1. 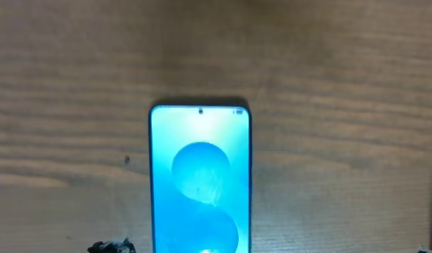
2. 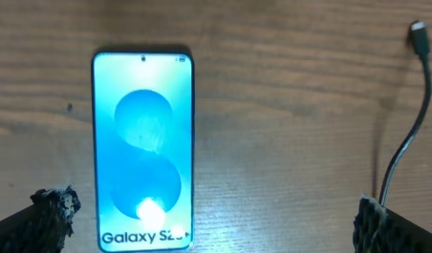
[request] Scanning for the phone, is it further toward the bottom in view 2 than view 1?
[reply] no
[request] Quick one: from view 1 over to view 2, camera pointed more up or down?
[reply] down
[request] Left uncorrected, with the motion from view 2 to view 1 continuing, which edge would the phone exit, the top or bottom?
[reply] bottom
